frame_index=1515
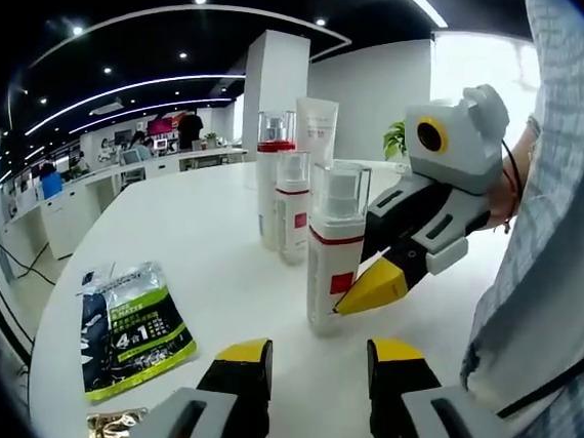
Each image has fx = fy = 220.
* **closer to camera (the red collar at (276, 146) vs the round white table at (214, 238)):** red collar
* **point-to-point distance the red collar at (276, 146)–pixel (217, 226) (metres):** 0.172
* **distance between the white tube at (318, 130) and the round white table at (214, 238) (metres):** 0.199
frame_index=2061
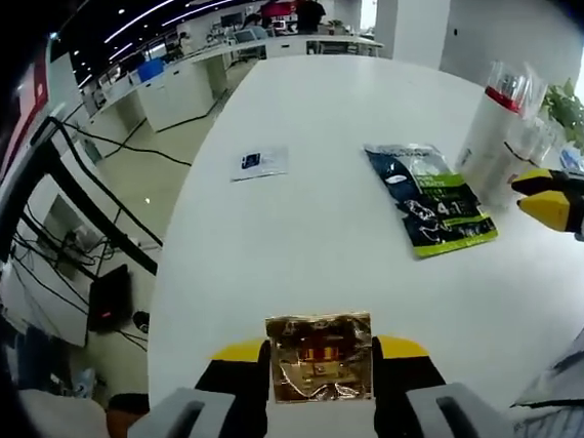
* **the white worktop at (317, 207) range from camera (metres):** 0.198
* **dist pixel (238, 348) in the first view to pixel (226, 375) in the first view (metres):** 0.019
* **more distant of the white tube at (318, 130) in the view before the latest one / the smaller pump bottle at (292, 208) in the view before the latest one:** white tube
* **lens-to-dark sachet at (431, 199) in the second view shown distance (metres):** 0.189
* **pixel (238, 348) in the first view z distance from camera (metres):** 0.085
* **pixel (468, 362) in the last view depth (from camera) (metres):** 0.095
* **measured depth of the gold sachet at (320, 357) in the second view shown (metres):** 0.095
